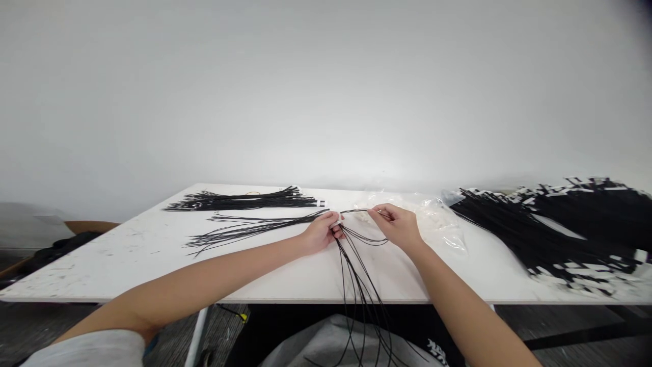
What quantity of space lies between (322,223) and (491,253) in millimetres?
370

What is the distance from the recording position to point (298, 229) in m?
0.381

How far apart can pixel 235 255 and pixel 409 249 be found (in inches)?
11.30

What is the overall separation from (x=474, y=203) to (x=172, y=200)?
0.917m

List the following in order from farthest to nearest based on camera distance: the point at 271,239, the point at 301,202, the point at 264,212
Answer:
the point at 301,202 > the point at 264,212 > the point at 271,239

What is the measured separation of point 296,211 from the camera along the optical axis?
0.441m

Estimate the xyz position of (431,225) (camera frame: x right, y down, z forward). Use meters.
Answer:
(0.257, 0.149, 0.415)

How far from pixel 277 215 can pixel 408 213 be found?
1.036ft

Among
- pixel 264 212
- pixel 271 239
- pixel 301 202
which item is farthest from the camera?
pixel 301 202

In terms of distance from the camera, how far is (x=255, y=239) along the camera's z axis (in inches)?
13.62

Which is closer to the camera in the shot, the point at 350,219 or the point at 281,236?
the point at 281,236

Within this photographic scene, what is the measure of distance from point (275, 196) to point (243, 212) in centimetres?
10.9

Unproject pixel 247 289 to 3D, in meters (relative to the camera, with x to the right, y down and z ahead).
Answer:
(-0.131, 0.222, 0.247)

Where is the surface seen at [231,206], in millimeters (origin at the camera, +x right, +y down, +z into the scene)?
(-283, 92, 448)

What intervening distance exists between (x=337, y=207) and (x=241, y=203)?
27.8 centimetres

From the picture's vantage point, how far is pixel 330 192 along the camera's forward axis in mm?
552

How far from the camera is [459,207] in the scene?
511mm

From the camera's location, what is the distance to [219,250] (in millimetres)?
316

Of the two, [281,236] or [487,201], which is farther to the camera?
[487,201]

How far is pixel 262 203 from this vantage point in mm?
466

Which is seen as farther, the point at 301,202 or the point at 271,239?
the point at 301,202

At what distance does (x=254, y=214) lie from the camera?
16.65 inches

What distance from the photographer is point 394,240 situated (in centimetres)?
28.7
